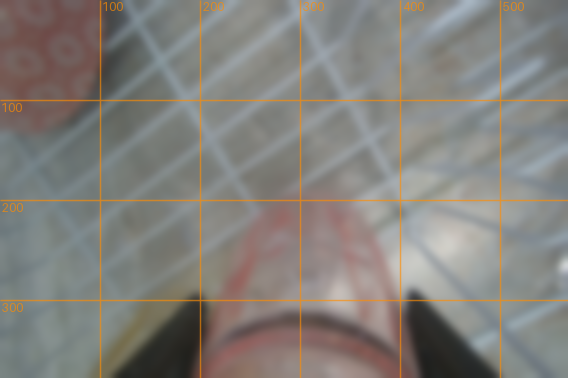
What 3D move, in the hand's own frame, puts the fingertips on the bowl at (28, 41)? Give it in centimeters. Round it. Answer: left: 13 centimetres; up: 9 centimetres; forward: 7 centimetres
